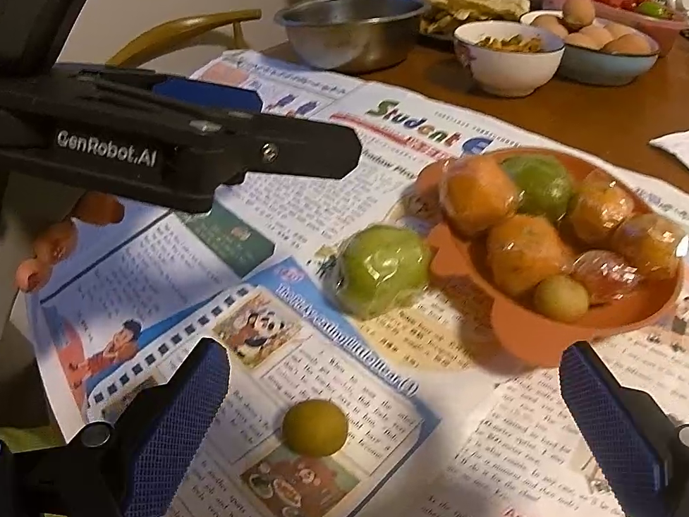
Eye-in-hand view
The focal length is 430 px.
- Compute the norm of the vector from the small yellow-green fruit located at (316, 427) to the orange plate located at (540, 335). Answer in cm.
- 10.2 cm
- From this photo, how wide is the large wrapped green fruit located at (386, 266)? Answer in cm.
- 5.3 cm
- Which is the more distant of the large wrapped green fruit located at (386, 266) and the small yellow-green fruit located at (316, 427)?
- the large wrapped green fruit
